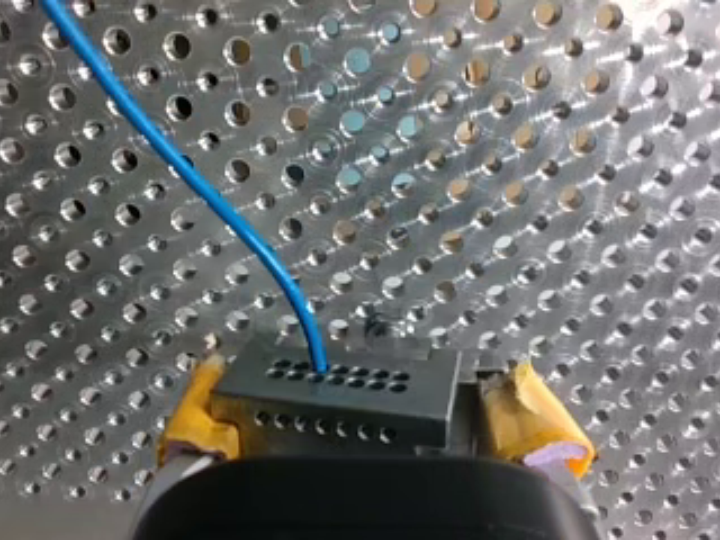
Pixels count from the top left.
A string stretched from the point at (30, 327) to the perforated table located at (606, 203) would measure 227 mm.
The perforated table located at (606, 203) has a depth from the camera of 247 mm.
The range from the camera to the point at (615, 196) is 246 mm.
From the look of it, the point at (210, 32) is 228 mm from the camera.
The point at (552, 185) lies at roughly 245 mm from the camera.
The point at (30, 327) lies at roughly 270 mm from the camera.
The distance from the camera to the point at (716, 304) is 262 mm.
